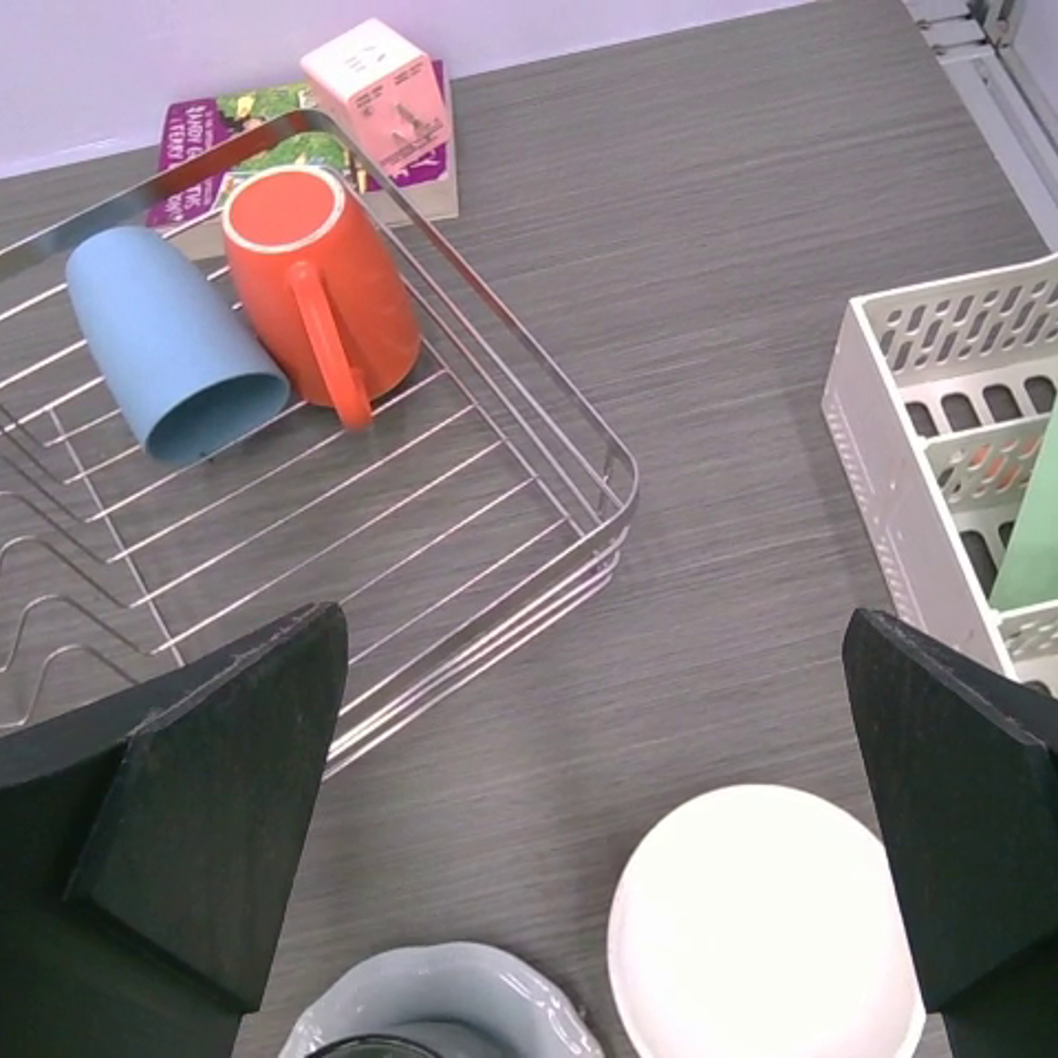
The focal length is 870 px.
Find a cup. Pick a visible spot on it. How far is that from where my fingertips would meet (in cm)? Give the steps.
Where the fingertips would meet: at (591, 632), depth ≈ 14.9 cm
Cup: at (166, 342), depth ≈ 40.4 cm
Forward = object depth - fingertip depth = 40.4 - 14.9 = 25.5 cm
Right of the fingertips ≈ -20.5 cm
Down from the fingertips ≈ -10.6 cm
Straight-line distance = sqrt(forward^2 + right^2 + down^2) = sqrt(25.5^2 + (-20.5)^2 + (-10.6)^2) = 34.4 cm
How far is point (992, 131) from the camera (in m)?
0.572
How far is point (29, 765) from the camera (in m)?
0.077
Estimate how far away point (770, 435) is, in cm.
47.2
